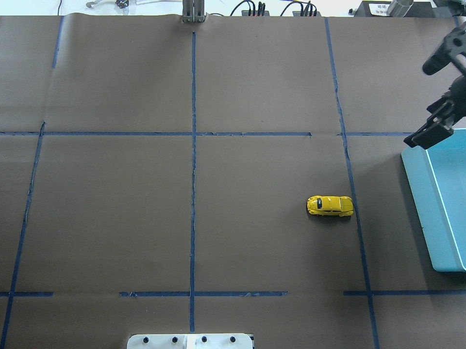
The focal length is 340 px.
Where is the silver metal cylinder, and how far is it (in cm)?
(396, 8), 107.7 cm
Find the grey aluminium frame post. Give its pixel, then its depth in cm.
(193, 11), 99.1 cm
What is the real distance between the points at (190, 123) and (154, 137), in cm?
10.2
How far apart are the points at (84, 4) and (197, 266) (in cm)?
100.0
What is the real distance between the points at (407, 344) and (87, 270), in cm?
71.6
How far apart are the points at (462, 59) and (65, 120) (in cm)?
84.7
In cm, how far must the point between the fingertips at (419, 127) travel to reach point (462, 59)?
17.8
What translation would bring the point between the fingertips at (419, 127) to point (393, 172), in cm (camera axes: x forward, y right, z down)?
21.7, 7.3, 8.6
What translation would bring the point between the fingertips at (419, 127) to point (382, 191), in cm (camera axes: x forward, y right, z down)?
20.4, 3.9, 13.2
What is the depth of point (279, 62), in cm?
98.1
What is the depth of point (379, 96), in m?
0.94
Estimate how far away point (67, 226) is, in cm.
80.9
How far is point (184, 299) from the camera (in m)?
0.75
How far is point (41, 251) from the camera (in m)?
0.79
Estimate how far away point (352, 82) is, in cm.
95.9
